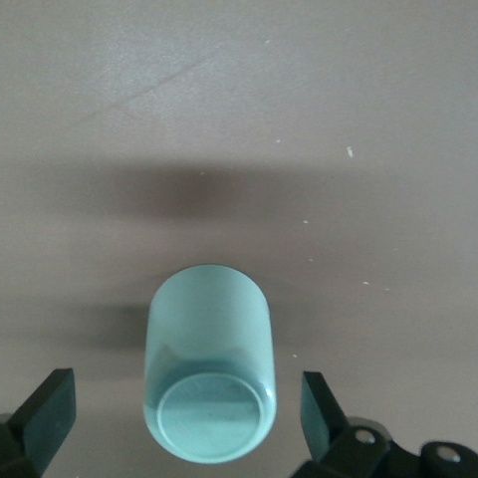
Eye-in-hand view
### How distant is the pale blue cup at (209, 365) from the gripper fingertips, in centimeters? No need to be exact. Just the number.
2

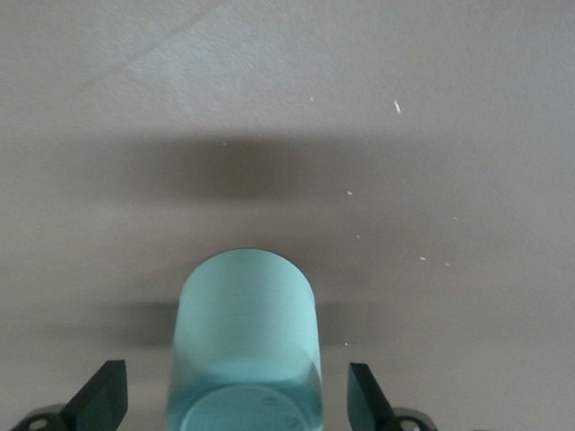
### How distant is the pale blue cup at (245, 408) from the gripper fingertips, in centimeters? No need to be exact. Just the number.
4

